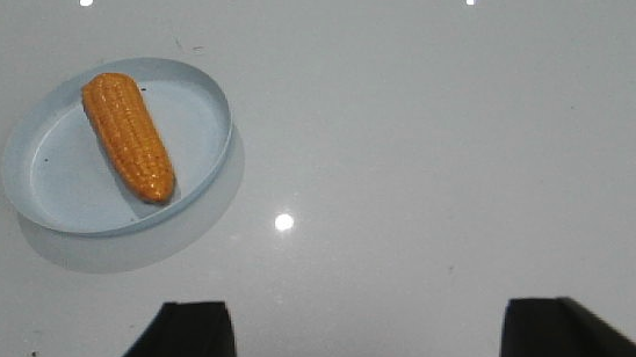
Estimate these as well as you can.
The estimated width of the corn is 4.0cm.
The camera is separated from the plate by 46.5cm.
The depth at the corn is 45.2cm.
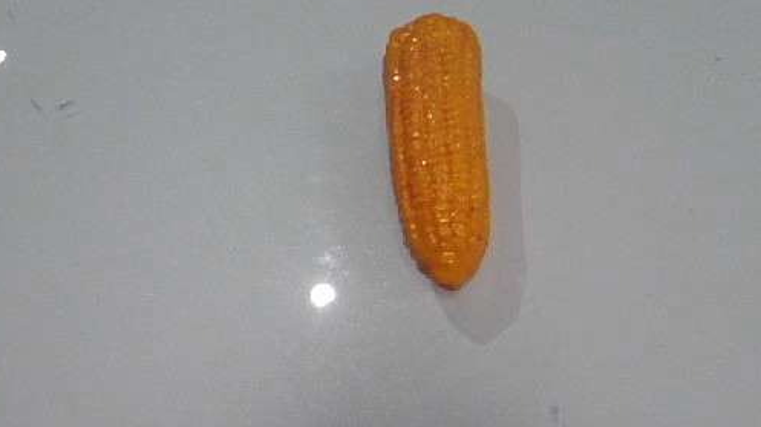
The camera is separated from the corn by 33.4cm.
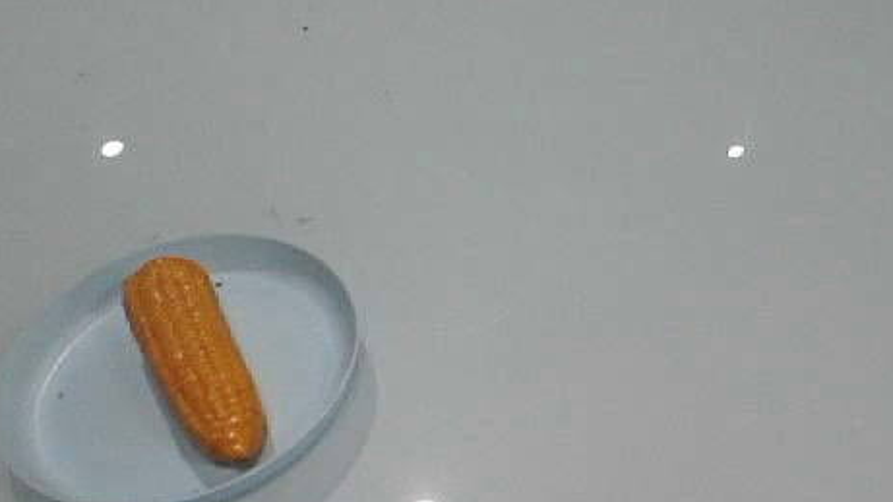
The camera is separated from the plate by 48.9cm.
